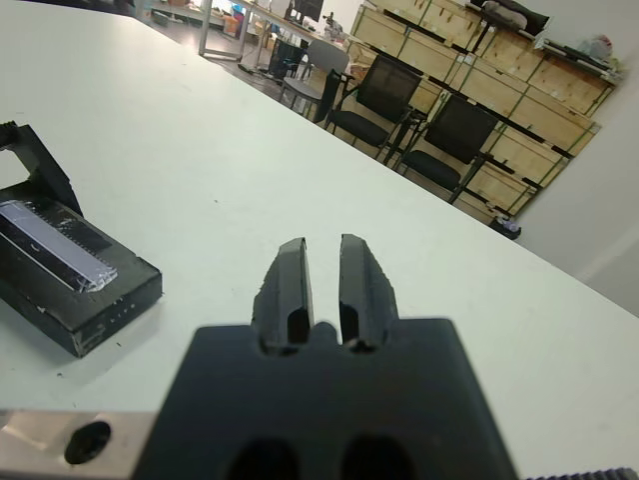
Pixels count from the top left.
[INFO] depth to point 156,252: 0.2 m
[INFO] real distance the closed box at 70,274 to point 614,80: 3.4 m
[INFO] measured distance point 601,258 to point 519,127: 1.2 m
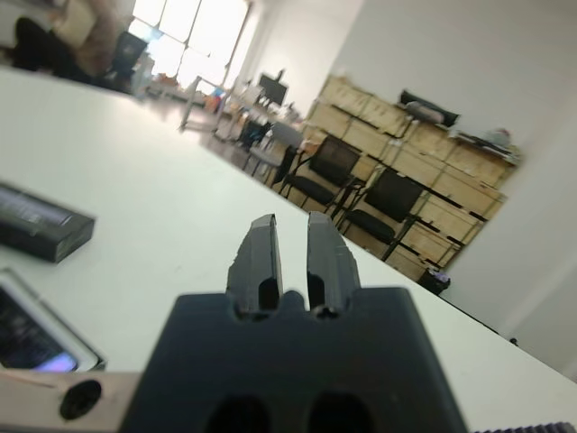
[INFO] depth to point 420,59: 2.9 m
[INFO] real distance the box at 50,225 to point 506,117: 3.6 m
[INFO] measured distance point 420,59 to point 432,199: 1.6 m
